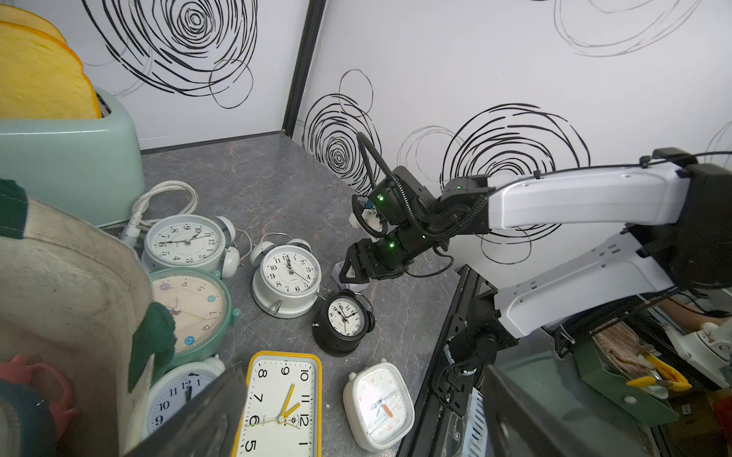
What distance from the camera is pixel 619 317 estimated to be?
0.599m

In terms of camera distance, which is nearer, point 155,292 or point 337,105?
point 155,292

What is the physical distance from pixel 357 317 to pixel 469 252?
448 mm

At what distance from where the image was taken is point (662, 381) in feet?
1.804

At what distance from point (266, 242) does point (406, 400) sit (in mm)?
328

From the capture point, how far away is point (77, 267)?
21.4 centimetres

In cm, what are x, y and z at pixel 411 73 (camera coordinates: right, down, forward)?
(12.2, -38.0, 65.5)

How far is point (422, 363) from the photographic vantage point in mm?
478

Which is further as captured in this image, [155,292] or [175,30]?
[175,30]

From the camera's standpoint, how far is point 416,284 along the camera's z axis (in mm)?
618

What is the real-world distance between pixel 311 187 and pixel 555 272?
56.9 cm

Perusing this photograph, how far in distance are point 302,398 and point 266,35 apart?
0.768 meters

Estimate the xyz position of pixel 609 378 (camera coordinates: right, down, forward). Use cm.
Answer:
(56.7, 31.8, 58.6)

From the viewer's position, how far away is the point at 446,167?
69.3 centimetres

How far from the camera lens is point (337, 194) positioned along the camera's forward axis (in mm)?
741

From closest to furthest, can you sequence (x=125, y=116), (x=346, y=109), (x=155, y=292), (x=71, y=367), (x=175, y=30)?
(x=71, y=367), (x=155, y=292), (x=125, y=116), (x=175, y=30), (x=346, y=109)

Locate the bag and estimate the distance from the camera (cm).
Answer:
(71, 284), 21.9 cm

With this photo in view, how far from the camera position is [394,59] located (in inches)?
26.13
